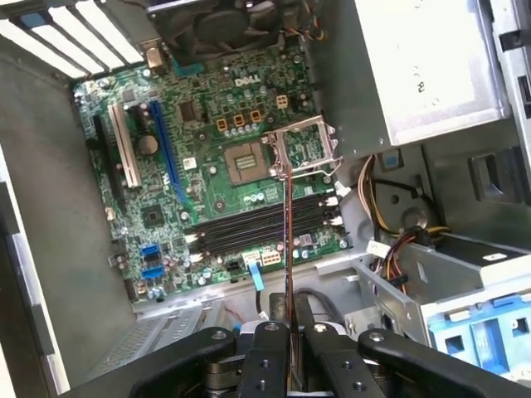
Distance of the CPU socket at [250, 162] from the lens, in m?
Estimated at 0.348 m.
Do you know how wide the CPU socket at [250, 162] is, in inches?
1.5 in or so.
